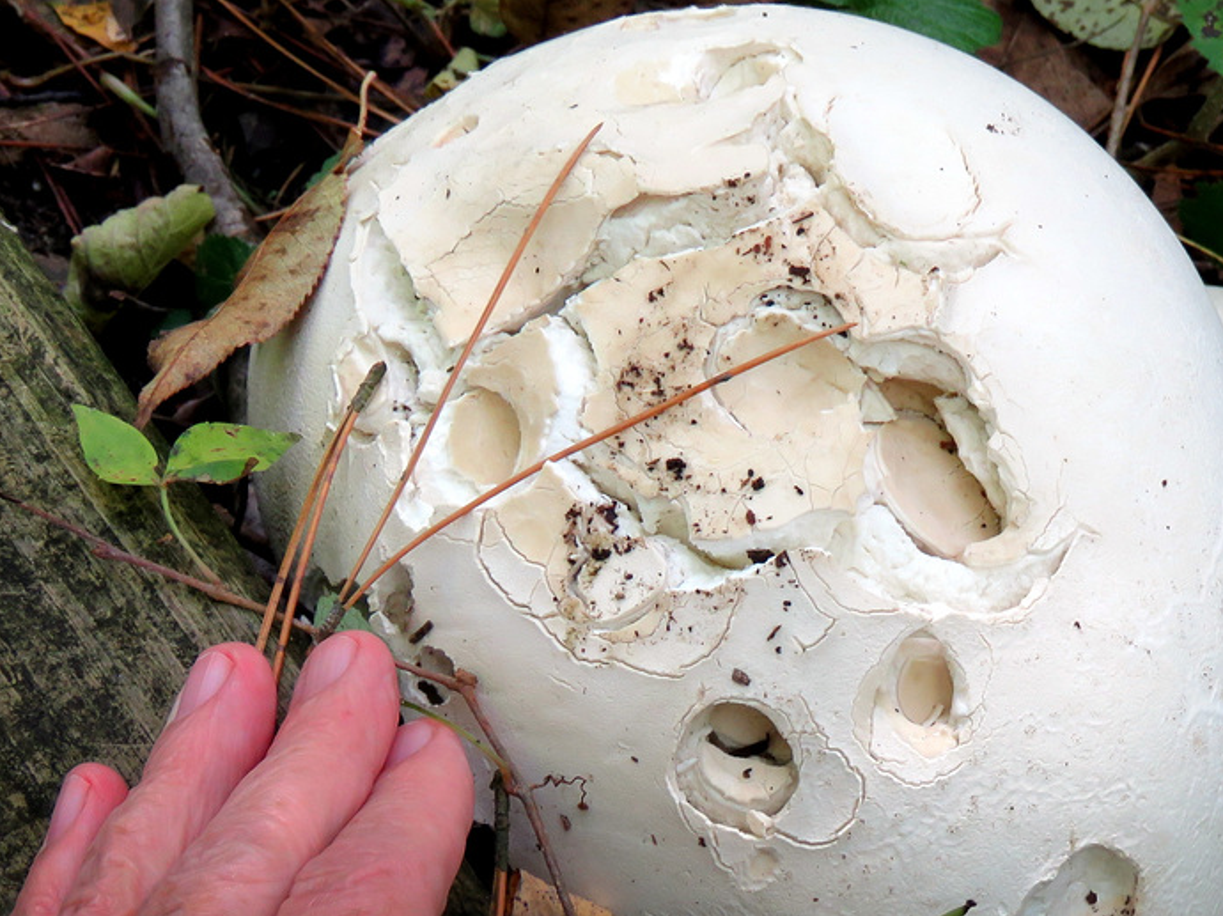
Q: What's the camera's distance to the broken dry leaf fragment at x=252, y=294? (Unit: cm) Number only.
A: 41.1
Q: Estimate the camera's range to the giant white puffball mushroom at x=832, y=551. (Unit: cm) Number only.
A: 35.5
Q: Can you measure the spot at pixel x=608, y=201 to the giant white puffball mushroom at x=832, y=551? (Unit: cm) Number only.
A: 9.3
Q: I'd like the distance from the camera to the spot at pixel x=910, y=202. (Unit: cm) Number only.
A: 36.8
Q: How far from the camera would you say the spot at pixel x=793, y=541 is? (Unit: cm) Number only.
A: 35.5
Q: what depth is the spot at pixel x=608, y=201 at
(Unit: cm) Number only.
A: 37.5
